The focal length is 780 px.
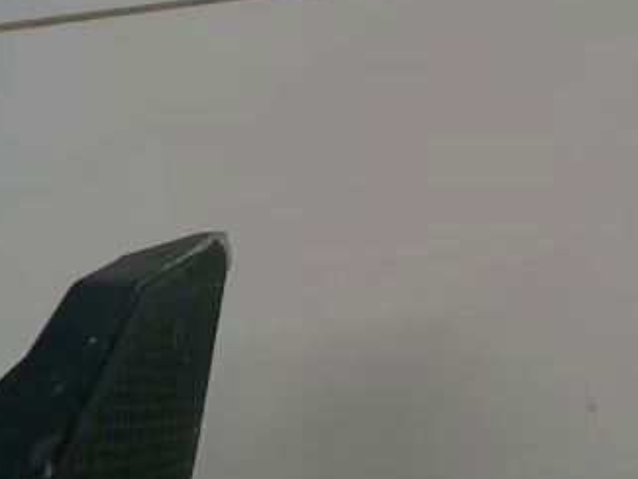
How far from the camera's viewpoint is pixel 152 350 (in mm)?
78

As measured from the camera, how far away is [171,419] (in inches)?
3.26

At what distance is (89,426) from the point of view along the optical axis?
0.066m

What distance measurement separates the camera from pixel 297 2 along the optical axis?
0.241m

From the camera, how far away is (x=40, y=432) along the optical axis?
6.4 cm

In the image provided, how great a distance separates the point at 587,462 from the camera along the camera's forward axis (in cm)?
11.3
